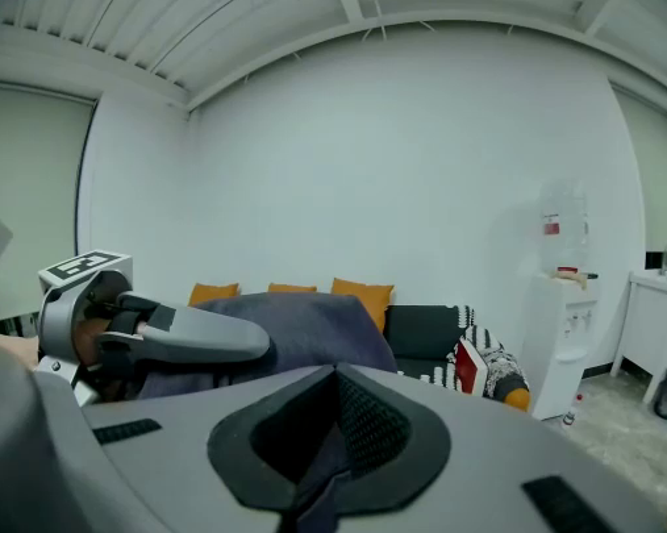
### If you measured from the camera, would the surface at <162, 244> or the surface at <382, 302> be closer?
the surface at <382, 302>

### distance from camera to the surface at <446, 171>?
approx. 1.06 m

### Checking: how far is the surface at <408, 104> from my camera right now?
approx. 1.08 m

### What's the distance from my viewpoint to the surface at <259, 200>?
approx. 1.53 m

